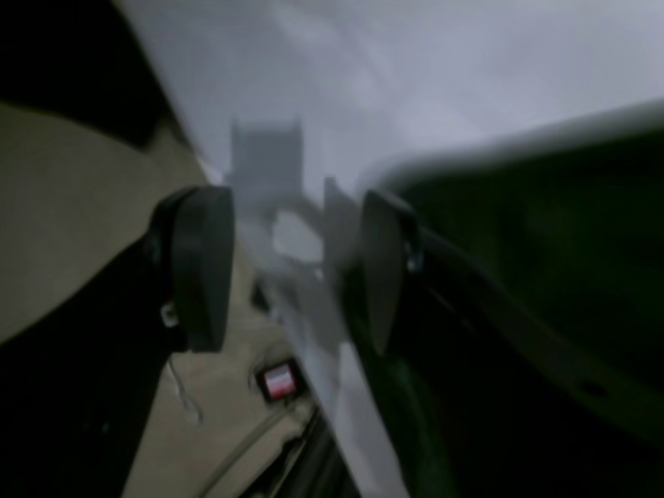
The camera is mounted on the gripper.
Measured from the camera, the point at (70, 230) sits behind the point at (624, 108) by 1.076 m.
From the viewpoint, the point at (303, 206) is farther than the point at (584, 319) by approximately 0.029 m.
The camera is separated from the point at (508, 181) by 0.158 m.
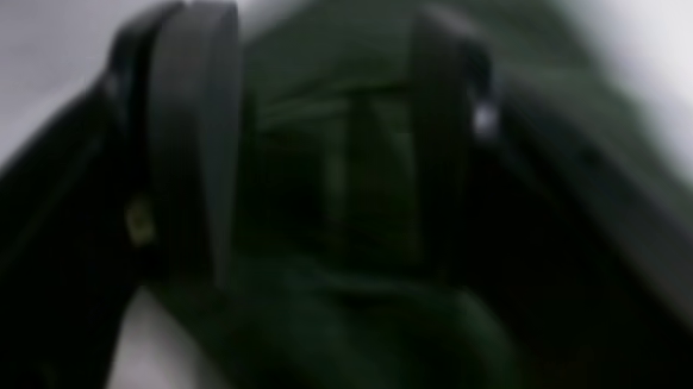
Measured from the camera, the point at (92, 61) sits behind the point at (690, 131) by 0.055 m.
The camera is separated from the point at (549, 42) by 0.236 m.
